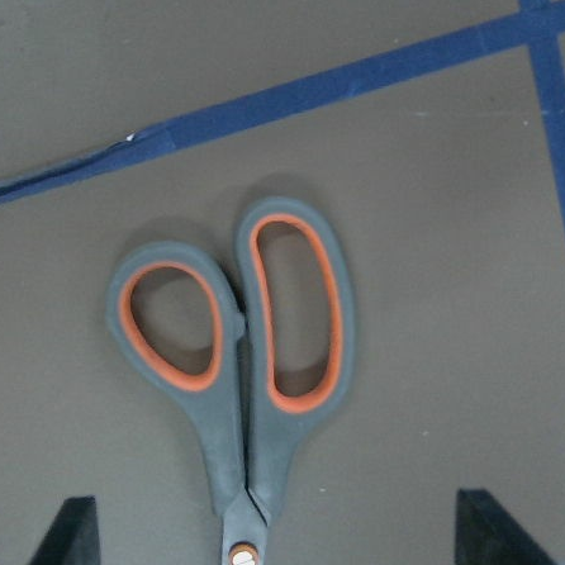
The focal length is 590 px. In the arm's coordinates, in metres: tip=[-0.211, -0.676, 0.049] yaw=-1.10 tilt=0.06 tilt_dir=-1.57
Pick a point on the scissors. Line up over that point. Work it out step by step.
Scissors: pixel (247, 478)
Where the gripper would land: (261, 459)
Error right in the picture ≈ -0.004 m
Error up in the picture ≈ -0.008 m
Picture right, in the arm's axes = (cos(yaw), sin(yaw)) = (cos(-1.10), sin(-1.10)) = (0.454, -0.891)
Picture up, in the arm's axes = (-sin(yaw), cos(yaw)) = (0.891, 0.454)
Move = error right × picture right + error up × picture up = -0.004 × (0.454, -0.891) + (-0.008) × (0.891, 0.454) = (-0.009, 0.000) m
Goal = tip + move = (-0.211, -0.676) + (-0.009, 0.000) = (-0.220, -0.676) m
Length of the move = √((-0.009)² + 0.000²) = 0.009 m
Lined up already (within 0.02 m)? 0.009 < 0.02, so yes
